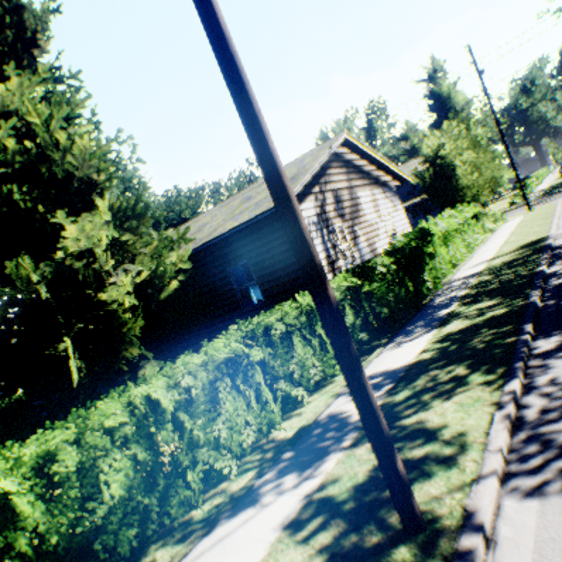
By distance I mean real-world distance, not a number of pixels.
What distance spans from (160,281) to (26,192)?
4455mm

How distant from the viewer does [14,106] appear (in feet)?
42.7

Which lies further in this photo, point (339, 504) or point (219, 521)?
point (219, 521)

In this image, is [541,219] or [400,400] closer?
[400,400]

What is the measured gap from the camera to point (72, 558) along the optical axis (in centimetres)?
515

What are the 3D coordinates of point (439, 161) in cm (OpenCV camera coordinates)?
(852, -640, 2573)

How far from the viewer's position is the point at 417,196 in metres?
61.0

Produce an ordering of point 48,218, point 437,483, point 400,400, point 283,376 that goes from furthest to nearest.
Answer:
1. point 48,218
2. point 283,376
3. point 400,400
4. point 437,483

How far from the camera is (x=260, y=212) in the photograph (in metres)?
12.7

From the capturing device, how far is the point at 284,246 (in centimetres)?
1404

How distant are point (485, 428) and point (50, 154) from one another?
46.5ft

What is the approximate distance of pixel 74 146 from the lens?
1284 cm

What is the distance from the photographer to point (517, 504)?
427 centimetres

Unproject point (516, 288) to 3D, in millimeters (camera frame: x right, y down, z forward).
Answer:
(5989, 242, 12136)

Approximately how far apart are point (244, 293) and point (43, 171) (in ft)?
51.3

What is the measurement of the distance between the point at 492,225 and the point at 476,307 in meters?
18.5

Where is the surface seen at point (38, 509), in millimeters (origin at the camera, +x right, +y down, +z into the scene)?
(-2705, 2546, 4708)

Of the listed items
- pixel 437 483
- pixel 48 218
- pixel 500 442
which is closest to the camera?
pixel 437 483

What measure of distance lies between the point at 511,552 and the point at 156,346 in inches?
534

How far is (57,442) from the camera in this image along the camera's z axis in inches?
199

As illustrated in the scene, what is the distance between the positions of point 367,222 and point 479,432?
13.3m

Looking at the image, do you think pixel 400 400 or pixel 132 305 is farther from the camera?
pixel 132 305

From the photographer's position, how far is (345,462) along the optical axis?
605cm
